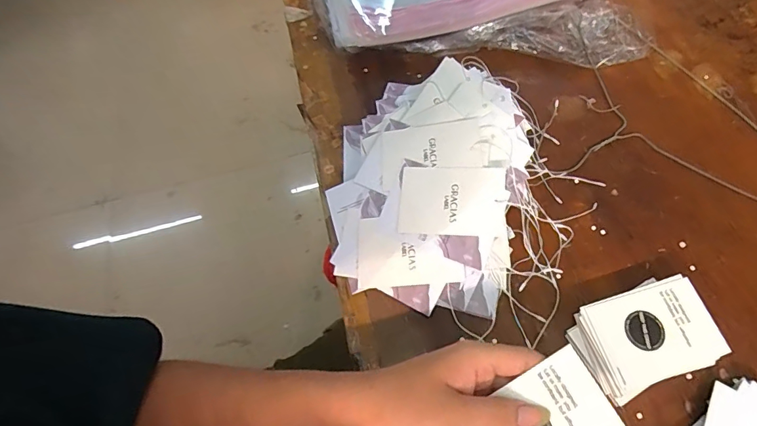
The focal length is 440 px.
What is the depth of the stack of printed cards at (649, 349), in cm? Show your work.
Edge pixels: (584, 363), (707, 308)
Actual size ≈ 10.4 cm
Size in the image = √((707 − 584)² + (363 − 308)²) = 135 px
Distance from the camera = focal length × actual size / size in the image = 440 × 10.4 / 135 = 33.9 cm
